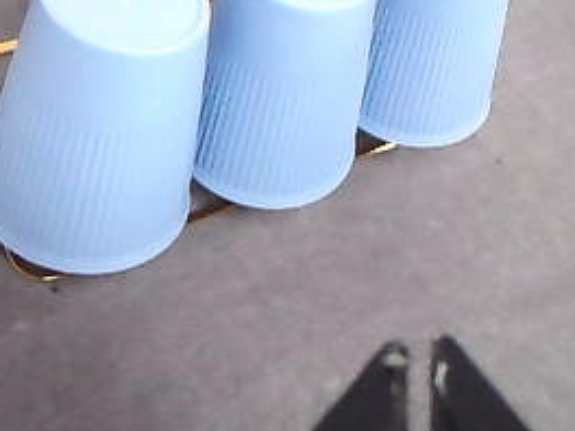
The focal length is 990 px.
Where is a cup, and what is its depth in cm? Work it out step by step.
Pixel: (83, 181)
Endpoints: (5, 82), (195, 136)
Size in pixels = √((195 − 5)² + (136 − 82)²) = 198 px
Physical size ≈ 6.8 cm
Distance = focal length × physical size ÷ size in pixels = 990 × 6.8 ÷ 198 = 34.0 cm
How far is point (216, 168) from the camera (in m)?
0.408
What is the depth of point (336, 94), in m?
0.398
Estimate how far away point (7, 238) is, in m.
0.385
